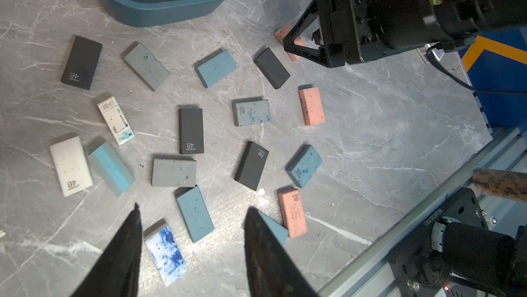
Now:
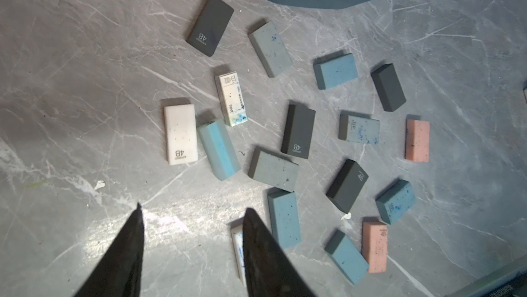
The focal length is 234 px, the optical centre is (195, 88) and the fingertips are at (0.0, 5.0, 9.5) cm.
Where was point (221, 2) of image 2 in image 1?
[88, 41]
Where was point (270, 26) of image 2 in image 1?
[139, 48]
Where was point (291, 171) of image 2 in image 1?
[189, 168]
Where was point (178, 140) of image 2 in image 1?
[67, 173]
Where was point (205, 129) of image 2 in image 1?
[92, 155]
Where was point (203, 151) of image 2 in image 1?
[99, 174]
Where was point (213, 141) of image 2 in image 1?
[101, 163]
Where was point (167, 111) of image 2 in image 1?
[52, 149]
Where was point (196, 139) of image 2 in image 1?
[87, 166]
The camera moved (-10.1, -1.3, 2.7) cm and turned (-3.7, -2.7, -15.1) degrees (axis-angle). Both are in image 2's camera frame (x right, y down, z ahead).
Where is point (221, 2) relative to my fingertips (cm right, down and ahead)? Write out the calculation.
In image 1: (88, 41)
Lens distortion: small
With the camera's turn undone = (88, 41) rotated by (3.7, 2.7, 15.1) degrees = (117, 1)
Shift in x = 117 - 221 = -104 px
Pixels from centre = 117 - 195 = -78 px
Depth = (focal length · move right - pixels from centre · move ahead) / shift = (234 · (-10.1) - (-78) · 2.7) / (-104) = (-2363.4 - (-210.6)) / (-104) = -2152.8 / (-104) = 20.7 cm
Right of the camera ≈ 2.3 cm
Down from the camera ≈ -7.1 cm
Offset = (right, down, depth) - fingertips = (2.3, -7.1, 20.7) - (0.0, 5.0, 9.5) = (2.3, -12.1, 11.2) cm
Would the fingertips close on that exact spot? no
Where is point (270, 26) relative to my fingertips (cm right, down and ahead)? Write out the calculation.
In image 1: (139, 48)
Lens distortion: small
With the camera's turn undone = (139, 48) rotated by (3.7, 2.7, 15.1) degrees = (164, 21)
Shift in x = 164 - 270 = -106 px
Pixels from centre = 164 - 195 = -31 px
Depth = (focal length · move right - pixels from centre · move ahead) / shift = (234 · (-10.1) - (-31) · 2.7) / (-106) = (-2363.4 - (-83.7)) / (-106) = -2279.7 / (-106) = 21.5 cm
Right of the camera ≈ 6.9 cm
Down from the camera ≈ -5.4 cm
Offset = (right, down, depth) - fingertips = (6.9, -5.4, 21.5) - (0.0, 5.0, 9.5) = (6.9, -10.4, 12.0) cm
Would the fingertips close on that exact spot? no
